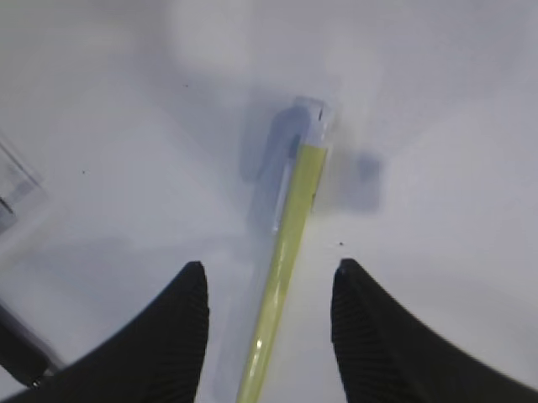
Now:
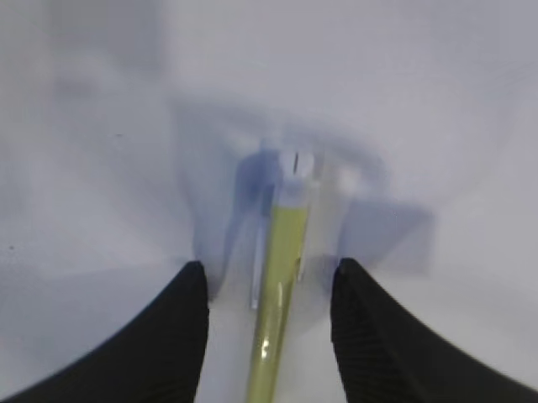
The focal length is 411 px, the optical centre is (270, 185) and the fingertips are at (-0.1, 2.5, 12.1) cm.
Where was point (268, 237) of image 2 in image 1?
[293, 171]
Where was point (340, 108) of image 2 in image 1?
[358, 73]
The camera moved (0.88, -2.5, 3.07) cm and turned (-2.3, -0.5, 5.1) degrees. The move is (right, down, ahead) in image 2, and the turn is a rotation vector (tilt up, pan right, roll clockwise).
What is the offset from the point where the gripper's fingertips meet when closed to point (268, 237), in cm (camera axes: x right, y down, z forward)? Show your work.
Same point in image 1: (293, 171)
Lens distortion: small
Without the rotation = (293, 171) rotated by (2.3, 0.5, -5.1) degrees = (295, 152)
Parallax in y = 152 - 237 = -85 px
Pixels from centre = 152 - 185 = -33 px
Depth = (focal length * move down - pixels from centre * move ahead) / parallax = (411 * (-2.5) - (-33) * 3.07) / (-85) = (-1027.5 - (-101.31)) / (-85) = -926.19 / (-85) = 10.9 cm
Right of the camera = (x - centre x) * depth / focal length = (268 - 270) * 10.9 / 411 = -0.1 cm
Down from the camera = (y - centre y) * depth / focal length = (237 - 185) * 10.9 / 411 = 1.4 cm
From the fingertips = (right, down, depth) - fingertips = (-0.1, 1.4, 10.9) - (-0.1, 2.5, 12.1) = (0.0, -1.1, -1.2) cm
If I closed now, would that point be between the fingertips? maybe
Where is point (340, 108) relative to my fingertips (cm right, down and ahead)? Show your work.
Same point in image 1: (358, 73)
Lens distortion: small
Without the rotation = (358, 73) rotated by (2.3, 0.5, -5.1) degrees = (352, 47)
Parallax in y = 47 - 108 = -61 px
Pixels from centre = 47 - 185 = -138 px
Depth = (focal length * move down - pixels from centre * move ahead) / parallax = (411 * (-2.5) - (-138) * 3.07) / (-61) = (-1027.5 - (-423.66)) / (-61) = -603.84 / (-61) = 9.9 cm
Right of the camera = (x - centre x) * depth / focal length = (340 - 270) * 9.9 / 411 = 1.7 cm
Down from the camera = (y - centre y) * depth / focal length = (108 - 185) * 9.9 / 411 = -1.9 cm
From the fingertips = (right, down, depth) - fingertips = (1.7, -1.9, 9.9) - (-0.1, 2.5, 12.1) = (1.8, -4.4, -2.2) cm
If I closed now, would that point be between the fingertips? no
